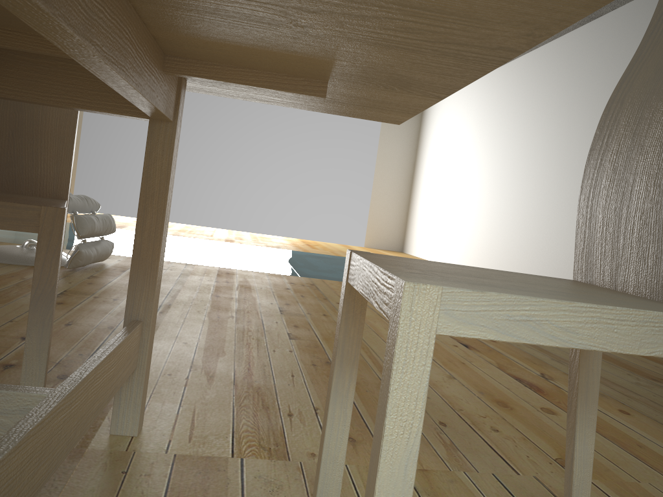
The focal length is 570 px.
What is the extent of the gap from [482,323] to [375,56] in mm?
410

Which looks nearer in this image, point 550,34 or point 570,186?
point 550,34

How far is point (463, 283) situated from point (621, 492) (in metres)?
0.86

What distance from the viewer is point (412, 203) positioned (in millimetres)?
9318

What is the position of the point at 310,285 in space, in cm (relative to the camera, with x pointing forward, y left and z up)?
(377, 14, -36)

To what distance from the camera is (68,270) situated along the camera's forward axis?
9.96ft

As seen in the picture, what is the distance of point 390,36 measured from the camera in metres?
0.70

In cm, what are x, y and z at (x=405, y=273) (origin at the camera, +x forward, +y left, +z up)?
(67, -9, -5)

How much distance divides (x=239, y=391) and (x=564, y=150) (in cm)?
447

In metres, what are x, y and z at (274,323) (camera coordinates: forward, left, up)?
(2.42, 0.24, -0.39)

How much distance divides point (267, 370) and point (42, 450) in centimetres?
111

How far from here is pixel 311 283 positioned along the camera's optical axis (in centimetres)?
387

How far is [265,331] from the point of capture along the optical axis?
88.1 inches

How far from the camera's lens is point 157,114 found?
1.03 metres

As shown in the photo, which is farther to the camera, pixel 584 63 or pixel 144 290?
pixel 584 63

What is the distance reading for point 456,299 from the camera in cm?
58

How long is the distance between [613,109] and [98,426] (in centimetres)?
114

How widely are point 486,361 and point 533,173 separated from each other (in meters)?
3.80

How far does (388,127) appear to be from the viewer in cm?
937

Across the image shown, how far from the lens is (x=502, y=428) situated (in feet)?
4.89

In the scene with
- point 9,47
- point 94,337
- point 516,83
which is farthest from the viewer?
point 516,83

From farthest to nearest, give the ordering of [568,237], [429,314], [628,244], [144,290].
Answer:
[568,237]
[144,290]
[628,244]
[429,314]

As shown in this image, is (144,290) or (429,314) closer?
(429,314)
